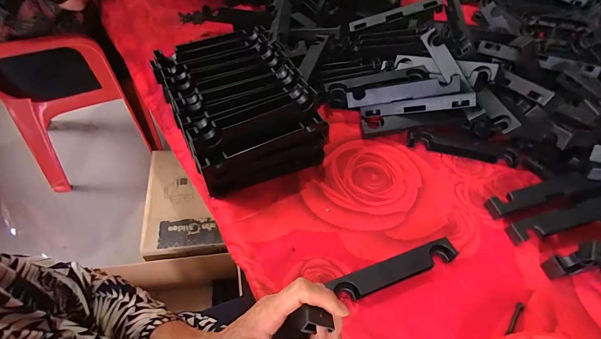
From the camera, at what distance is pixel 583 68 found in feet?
1.856

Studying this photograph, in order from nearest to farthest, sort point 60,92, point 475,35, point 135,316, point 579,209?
point 135,316
point 579,209
point 475,35
point 60,92

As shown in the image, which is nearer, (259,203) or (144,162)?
(259,203)

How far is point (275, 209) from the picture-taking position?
0.498m

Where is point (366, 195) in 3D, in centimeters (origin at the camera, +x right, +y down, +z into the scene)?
(10.7, 4.3, 52.1)

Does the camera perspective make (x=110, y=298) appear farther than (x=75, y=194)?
No

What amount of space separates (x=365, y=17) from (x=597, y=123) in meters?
0.487

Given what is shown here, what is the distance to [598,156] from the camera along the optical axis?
1.477 feet

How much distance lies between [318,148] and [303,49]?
25.8 cm

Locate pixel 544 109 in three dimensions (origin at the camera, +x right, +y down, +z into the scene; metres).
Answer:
(0.394, -0.097, 0.516)

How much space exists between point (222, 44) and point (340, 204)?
0.330 metres

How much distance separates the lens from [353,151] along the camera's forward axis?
575 mm

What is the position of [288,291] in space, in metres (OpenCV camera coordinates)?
(-0.010, 0.098, 0.258)

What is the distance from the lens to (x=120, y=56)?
0.837 meters

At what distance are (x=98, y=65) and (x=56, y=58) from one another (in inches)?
3.40

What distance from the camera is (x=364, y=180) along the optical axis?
21.11 inches

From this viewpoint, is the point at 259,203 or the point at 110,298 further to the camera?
the point at 259,203

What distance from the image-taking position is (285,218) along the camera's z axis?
19.26 inches

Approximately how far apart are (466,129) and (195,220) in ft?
2.137

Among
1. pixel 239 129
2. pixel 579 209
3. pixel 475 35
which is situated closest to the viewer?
pixel 239 129

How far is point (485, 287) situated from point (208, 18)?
753 millimetres

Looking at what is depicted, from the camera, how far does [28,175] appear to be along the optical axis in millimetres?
1015

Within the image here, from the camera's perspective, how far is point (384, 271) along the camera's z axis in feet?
1.372
